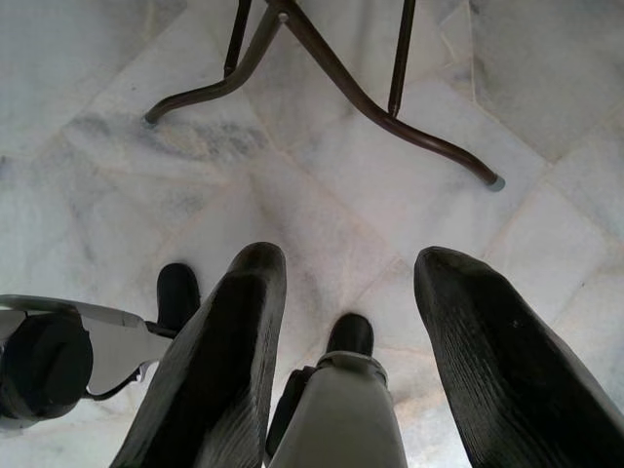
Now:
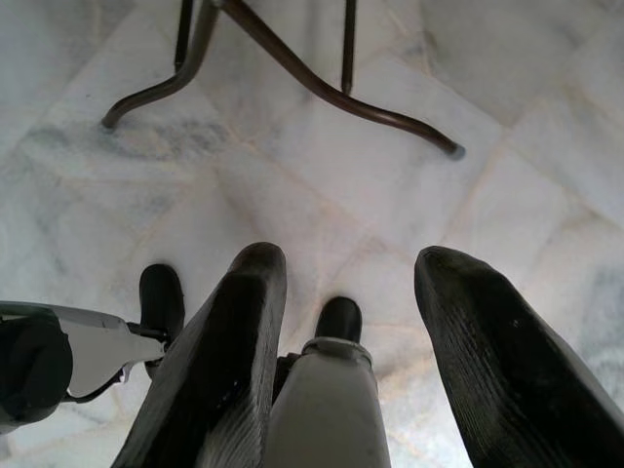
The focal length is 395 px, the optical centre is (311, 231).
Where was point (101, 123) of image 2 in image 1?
[144, 117]
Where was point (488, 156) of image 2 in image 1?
[528, 190]
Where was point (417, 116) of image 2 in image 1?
[459, 142]
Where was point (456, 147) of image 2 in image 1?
[496, 178]
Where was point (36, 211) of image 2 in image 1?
[72, 196]
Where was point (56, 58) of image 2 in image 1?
[106, 50]
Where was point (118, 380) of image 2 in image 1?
[135, 379]
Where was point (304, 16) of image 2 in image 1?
[354, 31]
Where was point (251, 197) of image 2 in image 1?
[282, 206]
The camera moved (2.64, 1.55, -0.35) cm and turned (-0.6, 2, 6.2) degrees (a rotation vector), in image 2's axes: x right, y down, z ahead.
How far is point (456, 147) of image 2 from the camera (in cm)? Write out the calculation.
In image 1: (496, 178)
Lens distortion: small
Corrected for the turn = (496, 178) rotated by (0.6, -2, -6.2) degrees = (473, 156)
Disparity in x = 473 - 456 = 17 px
Pixels from centre = 473 - 311 = 162 px
Depth = (focal length * move right - pixels from centre * move ahead) / disparity = (395 * 2.64 - 162 * (-0.35)) / 17 = (1042.8 - (-56.7)) / 17 = 1099.5 / 17 = 64.7 cm
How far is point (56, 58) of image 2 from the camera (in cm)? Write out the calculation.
In image 1: (106, 50)
Lens distortion: small
Corrected for the turn = (106, 50) rotated by (0.6, -2, -6.2) degrees = (68, 66)
Disparity in x = 68 - 56 = 12 px
Pixels from centre = 68 - 311 = -243 px
Depth = (focal length * move right - pixels from centre * move ahead) / disparity = (395 * 2.64 - (-243) * (-0.35)) / 12 = (1042.8 - 85.05) / 12 = 957.75 / 12 = 79.8 cm
